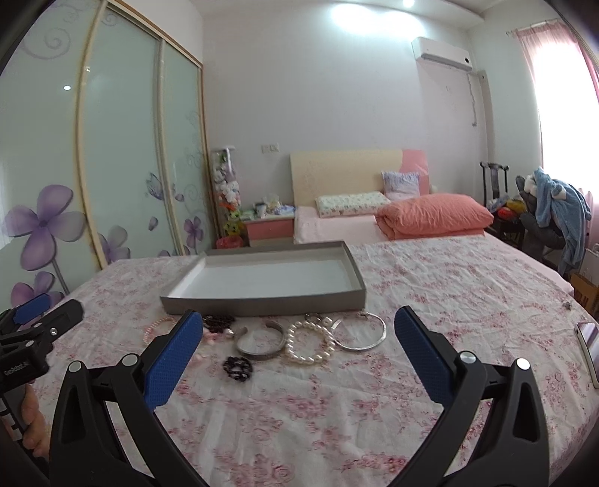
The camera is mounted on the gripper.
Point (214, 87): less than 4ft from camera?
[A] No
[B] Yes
A
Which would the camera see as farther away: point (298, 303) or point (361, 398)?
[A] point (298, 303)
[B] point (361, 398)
A
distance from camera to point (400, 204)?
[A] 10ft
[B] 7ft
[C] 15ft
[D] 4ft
D
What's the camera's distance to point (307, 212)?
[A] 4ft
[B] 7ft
B
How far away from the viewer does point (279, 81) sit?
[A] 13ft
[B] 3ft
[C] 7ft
C
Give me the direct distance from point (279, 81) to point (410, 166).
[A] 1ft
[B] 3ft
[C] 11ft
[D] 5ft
D
